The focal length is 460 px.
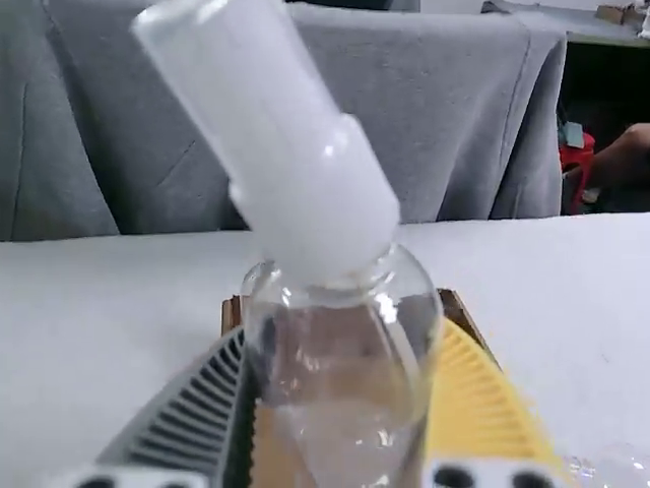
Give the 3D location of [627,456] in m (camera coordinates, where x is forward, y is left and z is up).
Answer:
(0.275, -0.182, -0.128)

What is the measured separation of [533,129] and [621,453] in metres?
0.290

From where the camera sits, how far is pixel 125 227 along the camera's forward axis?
400 millimetres

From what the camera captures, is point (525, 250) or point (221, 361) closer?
point (221, 361)

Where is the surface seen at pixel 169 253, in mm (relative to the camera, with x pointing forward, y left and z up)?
(391, 134, -7)

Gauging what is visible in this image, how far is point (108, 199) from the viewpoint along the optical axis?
38.3cm

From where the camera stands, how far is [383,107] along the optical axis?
37.8cm

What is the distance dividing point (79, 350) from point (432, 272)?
0.919 ft

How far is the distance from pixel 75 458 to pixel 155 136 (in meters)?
0.224

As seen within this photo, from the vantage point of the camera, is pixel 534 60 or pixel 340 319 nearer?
pixel 340 319

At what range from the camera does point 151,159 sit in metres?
0.362

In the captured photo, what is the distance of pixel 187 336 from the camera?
1.053 feet

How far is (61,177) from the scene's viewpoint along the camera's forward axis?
352mm

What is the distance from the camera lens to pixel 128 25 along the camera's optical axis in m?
0.311

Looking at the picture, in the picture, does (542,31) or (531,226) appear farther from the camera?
(531,226)

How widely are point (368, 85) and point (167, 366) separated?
25.5 centimetres

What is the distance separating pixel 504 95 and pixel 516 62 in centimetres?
2.8

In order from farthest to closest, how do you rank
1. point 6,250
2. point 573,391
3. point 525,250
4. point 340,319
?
point 525,250, point 6,250, point 573,391, point 340,319

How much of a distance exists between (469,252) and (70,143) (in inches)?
13.82

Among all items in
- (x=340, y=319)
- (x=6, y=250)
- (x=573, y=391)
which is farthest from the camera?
(x=6, y=250)

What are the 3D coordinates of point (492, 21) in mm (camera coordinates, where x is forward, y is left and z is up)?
(379, -137, 184)

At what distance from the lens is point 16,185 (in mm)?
354

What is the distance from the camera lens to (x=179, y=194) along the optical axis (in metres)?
0.383
